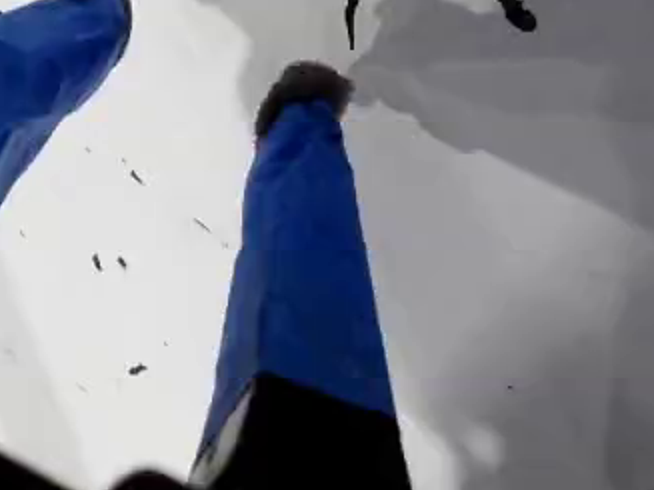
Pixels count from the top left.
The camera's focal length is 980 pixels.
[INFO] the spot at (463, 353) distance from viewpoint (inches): 7.1
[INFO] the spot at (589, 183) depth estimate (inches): 5.9
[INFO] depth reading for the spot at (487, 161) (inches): 6.3
